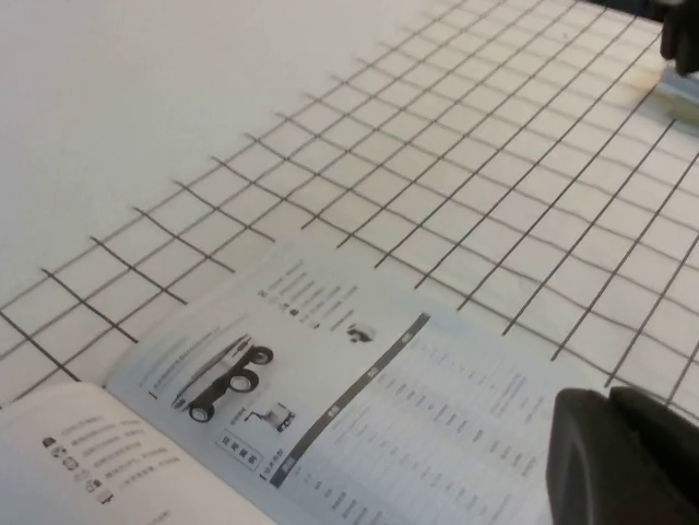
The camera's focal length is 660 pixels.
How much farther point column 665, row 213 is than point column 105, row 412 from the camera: 16.3 cm.
